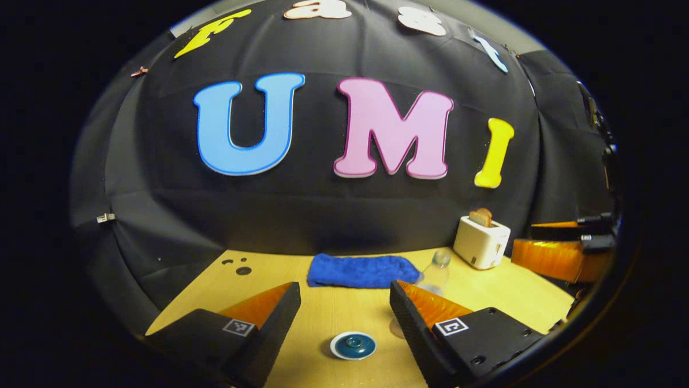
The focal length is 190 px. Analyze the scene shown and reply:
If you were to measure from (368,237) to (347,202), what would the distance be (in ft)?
0.53

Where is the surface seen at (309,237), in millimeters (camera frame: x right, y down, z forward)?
(-115, 162, 589)

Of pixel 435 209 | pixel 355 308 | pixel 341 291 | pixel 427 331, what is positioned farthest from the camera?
pixel 435 209

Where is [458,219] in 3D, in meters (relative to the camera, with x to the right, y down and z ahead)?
(0.429, 0.104, 0.601)

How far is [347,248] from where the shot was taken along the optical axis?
0.62 metres

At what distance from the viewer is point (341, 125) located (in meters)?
0.46

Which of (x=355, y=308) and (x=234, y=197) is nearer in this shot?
(x=355, y=308)

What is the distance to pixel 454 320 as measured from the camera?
0.201 ft

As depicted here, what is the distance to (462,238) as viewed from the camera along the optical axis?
0.59 metres

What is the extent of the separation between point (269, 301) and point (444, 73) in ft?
2.29

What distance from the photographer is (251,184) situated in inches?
19.13

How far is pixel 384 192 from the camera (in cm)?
53.5

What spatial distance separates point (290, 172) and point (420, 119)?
394 millimetres

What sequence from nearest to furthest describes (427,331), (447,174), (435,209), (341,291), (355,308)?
(427,331), (355,308), (341,291), (447,174), (435,209)

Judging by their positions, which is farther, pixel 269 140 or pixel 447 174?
pixel 447 174

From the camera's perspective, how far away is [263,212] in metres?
0.53

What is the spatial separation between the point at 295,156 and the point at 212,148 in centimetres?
24.1

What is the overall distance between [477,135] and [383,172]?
36.5cm

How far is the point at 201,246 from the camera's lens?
559mm

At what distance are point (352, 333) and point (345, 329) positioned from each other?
0.183ft

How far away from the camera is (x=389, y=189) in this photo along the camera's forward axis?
1.748ft

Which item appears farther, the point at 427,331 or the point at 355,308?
the point at 355,308

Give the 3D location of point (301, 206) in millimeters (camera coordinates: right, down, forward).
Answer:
(-126, 40, 535)
